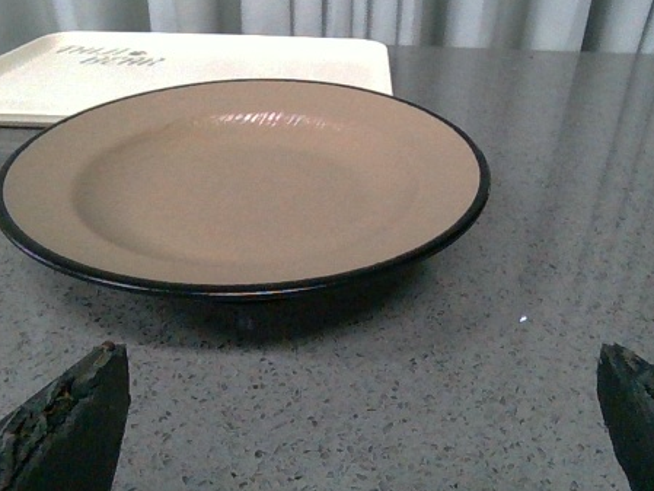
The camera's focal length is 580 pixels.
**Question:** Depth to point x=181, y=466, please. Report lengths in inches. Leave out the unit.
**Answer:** 7.3

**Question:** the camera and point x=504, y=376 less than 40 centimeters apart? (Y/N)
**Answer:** Y

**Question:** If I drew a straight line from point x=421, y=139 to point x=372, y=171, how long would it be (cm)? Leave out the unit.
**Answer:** 3.1

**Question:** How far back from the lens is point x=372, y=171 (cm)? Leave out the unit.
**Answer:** 31.5

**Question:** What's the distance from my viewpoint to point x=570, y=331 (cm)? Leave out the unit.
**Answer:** 25.0

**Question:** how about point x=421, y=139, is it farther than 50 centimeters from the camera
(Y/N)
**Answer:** N

